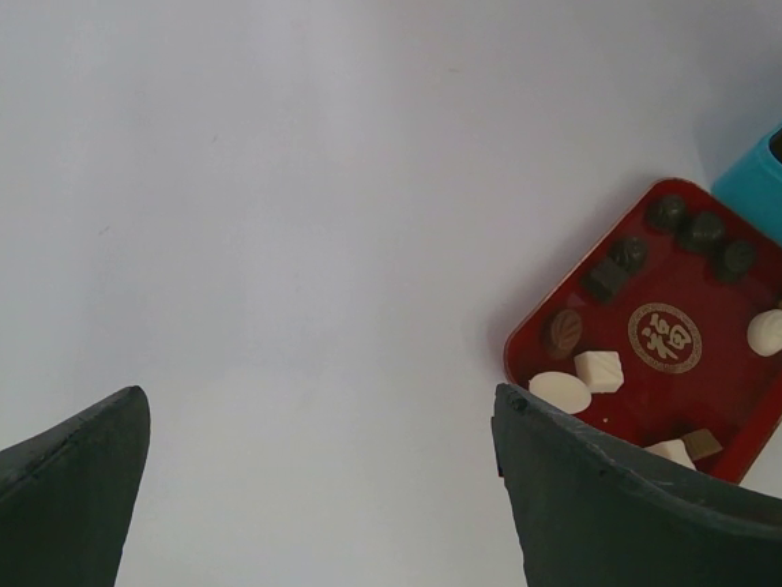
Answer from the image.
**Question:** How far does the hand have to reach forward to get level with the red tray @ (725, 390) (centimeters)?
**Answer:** Roughly 14.5 centimeters ahead of the tips.

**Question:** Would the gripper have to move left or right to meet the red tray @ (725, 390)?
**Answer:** The red tray @ (725, 390)? right.

